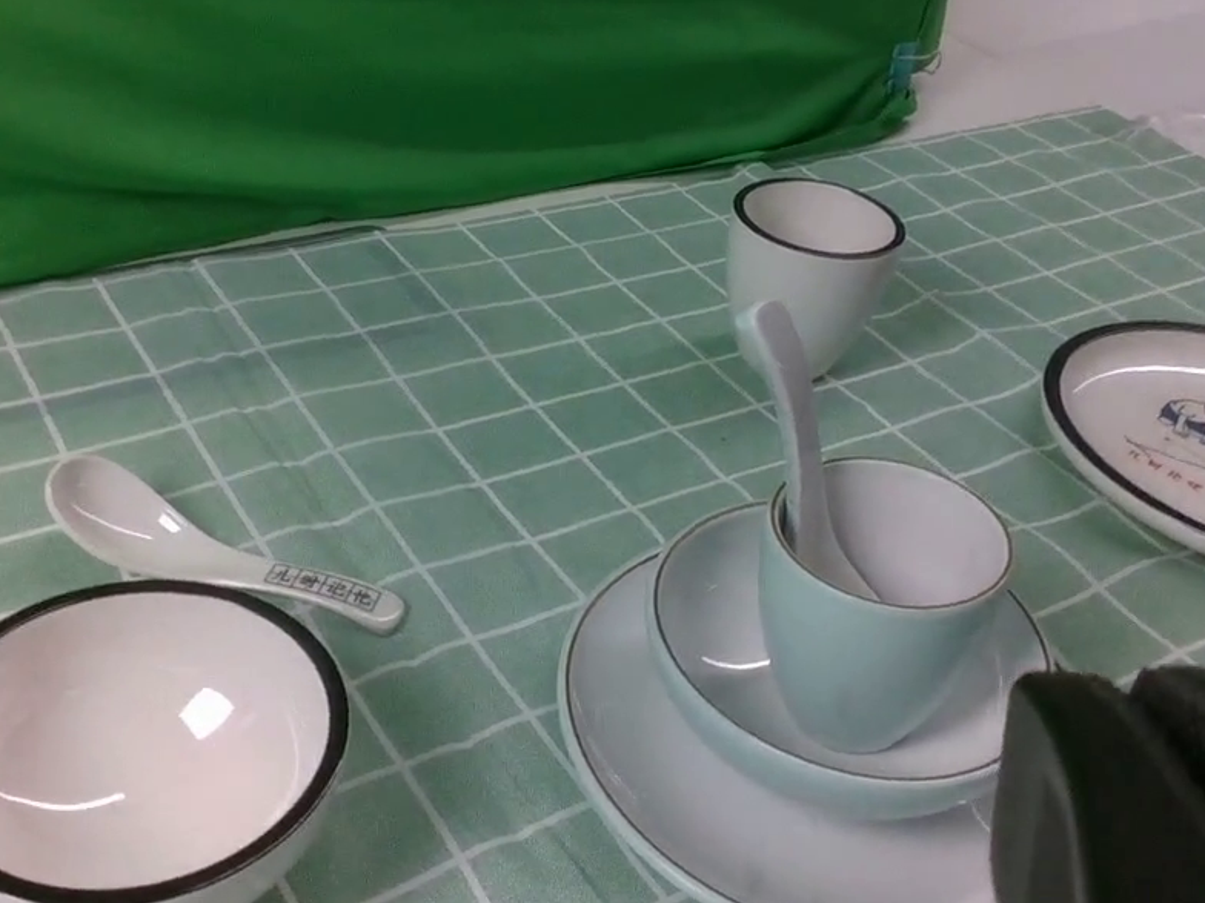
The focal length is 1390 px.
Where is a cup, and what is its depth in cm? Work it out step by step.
Position in the image: (869, 653)
Opposite edges: (817, 741), (915, 466)
Apparent size = √((915 − 817)² + (741 − 466)²) = 292 px
Real size ≈ 9.3 cm
Depth = focal length × real size / apparent size = 1390 × 9.3 / 292 = 44.3 cm
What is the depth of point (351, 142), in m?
0.71
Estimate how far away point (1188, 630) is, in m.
0.54
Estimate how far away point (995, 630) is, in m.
0.46
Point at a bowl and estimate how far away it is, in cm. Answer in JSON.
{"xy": [123, 733], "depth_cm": 40.3}
